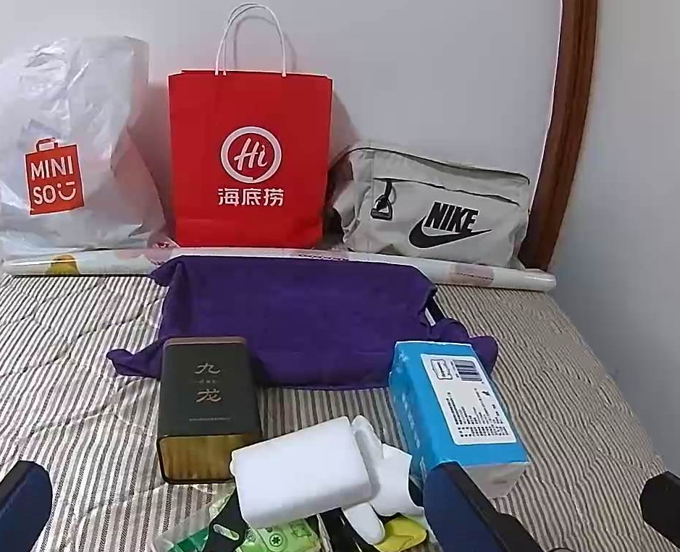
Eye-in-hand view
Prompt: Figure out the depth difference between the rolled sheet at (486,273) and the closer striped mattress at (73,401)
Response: 13.1 in, approximately.

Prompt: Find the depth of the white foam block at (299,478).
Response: It's roughly 9.7 in from the lens.

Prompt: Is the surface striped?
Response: Yes, the quilted surface has stripes.

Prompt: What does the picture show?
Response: Several bags, a long roll, a purple cloth, a dark tin, a blue package and a pile of small items sit on a striped quilted surface against a wall.

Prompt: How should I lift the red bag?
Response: By its white handles, pulling straight up.

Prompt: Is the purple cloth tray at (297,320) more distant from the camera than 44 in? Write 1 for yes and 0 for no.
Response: 0

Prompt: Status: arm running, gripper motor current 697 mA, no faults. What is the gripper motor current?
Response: 697 mA

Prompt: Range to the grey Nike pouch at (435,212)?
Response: Approximately 26.9 in.

